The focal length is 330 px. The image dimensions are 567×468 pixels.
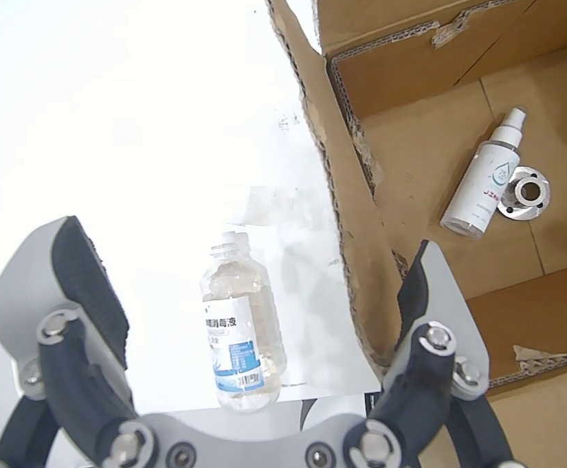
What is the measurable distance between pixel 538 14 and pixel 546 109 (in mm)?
143

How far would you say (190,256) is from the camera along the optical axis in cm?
38.2

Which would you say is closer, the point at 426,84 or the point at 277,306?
the point at 426,84

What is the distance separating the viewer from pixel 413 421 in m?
0.070

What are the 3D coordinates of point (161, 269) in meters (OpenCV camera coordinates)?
(-0.147, 0.043, 0.384)

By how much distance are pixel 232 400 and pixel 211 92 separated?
0.338 meters

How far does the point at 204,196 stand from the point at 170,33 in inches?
8.10

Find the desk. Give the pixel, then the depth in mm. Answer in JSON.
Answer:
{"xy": [102, 100], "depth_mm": 384}

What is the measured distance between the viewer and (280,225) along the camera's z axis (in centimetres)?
37.6

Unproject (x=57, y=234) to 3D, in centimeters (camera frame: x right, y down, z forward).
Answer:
(-6.5, 0.0, 8.9)

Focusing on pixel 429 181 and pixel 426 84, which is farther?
pixel 429 181

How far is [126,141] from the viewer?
38.4cm

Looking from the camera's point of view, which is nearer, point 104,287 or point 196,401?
point 104,287

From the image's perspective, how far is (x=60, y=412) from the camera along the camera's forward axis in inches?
2.43

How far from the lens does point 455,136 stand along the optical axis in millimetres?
362

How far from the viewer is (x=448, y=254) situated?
363mm

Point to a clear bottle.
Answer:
[242,335]

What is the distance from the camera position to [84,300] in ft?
0.280

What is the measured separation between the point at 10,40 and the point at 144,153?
25.8 centimetres
